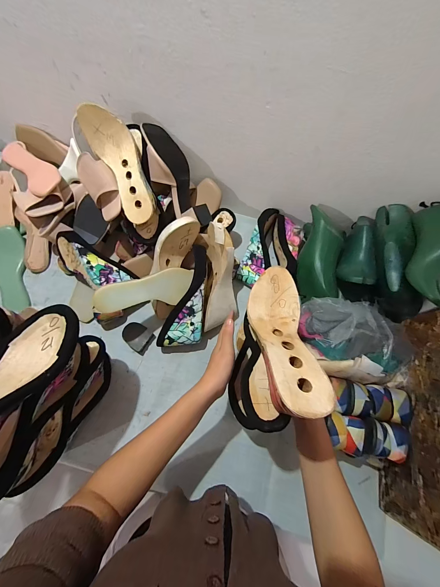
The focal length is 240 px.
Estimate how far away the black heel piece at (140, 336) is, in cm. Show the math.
Edge pixels: (124, 327), (149, 345)
True size: about 7.1 cm
Size in the image = sqrt((149 - 124)^2 + (345 - 327)^2) = 31 px
Distance from the camera = focal length * true size / size in the image = 240 * 7.1 / 31 = 55.0 cm
